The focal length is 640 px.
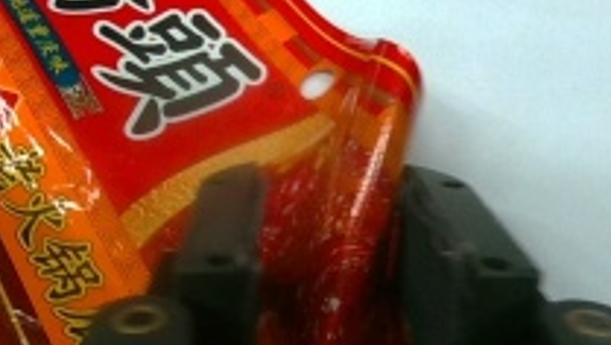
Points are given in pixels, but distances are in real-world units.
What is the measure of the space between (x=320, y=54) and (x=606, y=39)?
63 mm

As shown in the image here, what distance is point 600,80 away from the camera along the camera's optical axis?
13.5 cm

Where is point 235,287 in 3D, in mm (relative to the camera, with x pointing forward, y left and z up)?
(72, 8, -13)

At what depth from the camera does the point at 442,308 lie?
0.076m

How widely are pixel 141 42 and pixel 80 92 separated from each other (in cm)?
1.8

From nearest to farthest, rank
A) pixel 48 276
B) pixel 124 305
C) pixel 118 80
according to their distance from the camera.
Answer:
pixel 124 305, pixel 48 276, pixel 118 80

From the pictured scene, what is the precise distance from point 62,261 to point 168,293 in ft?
0.076

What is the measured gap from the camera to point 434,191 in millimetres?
91

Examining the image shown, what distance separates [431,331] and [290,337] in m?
0.019

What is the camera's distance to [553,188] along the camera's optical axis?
12.3 cm

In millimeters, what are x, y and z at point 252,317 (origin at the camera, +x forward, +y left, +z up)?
(74, 6, -17)

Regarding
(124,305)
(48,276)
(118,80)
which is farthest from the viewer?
(118,80)

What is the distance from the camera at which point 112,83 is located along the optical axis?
111mm

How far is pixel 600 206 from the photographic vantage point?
12.1 cm

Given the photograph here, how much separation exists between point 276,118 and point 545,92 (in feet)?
0.193

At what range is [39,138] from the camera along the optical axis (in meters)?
0.099

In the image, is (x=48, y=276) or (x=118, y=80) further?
(x=118, y=80)

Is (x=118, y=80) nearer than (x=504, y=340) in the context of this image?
No

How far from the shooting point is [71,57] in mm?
112

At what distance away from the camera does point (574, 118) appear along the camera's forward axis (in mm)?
131

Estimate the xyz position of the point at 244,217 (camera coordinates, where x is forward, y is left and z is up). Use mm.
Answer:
(84, 8, -6)

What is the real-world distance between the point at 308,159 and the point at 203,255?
0.113 ft

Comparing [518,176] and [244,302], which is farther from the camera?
[518,176]
